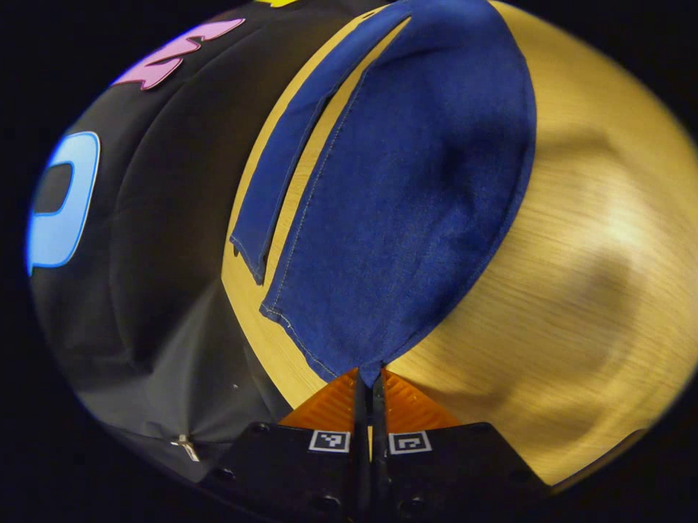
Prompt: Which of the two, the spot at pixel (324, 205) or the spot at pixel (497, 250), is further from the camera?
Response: the spot at pixel (324, 205)

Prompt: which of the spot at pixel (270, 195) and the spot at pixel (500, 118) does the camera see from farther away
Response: the spot at pixel (270, 195)

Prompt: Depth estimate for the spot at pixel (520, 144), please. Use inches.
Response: around 2.9 inches

